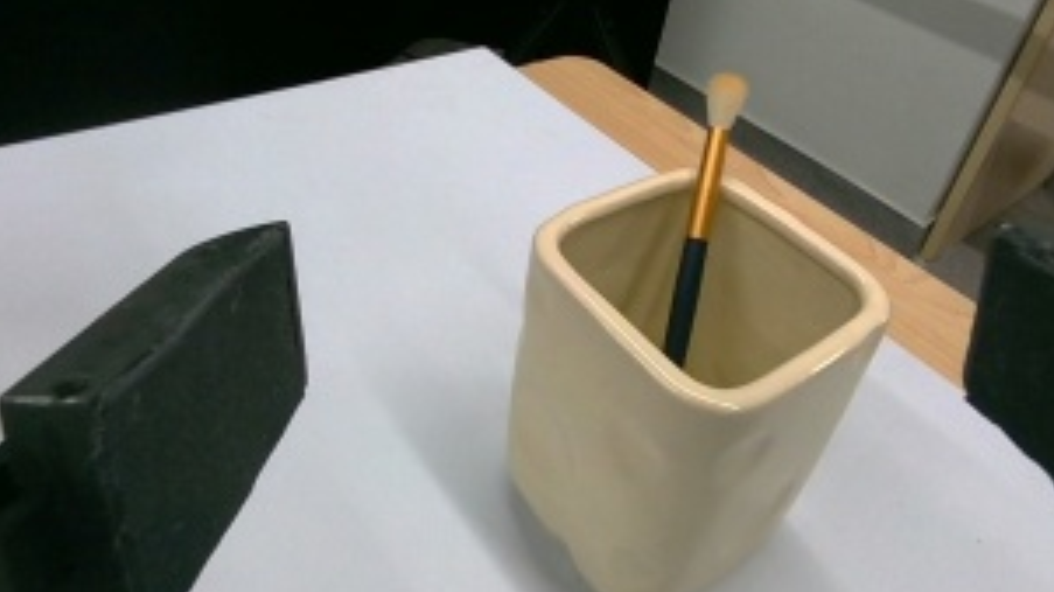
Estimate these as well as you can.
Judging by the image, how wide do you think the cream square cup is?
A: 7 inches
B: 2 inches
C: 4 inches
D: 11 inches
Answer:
C: 4 inches
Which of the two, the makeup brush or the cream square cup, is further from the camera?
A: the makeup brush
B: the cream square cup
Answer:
A: the makeup brush
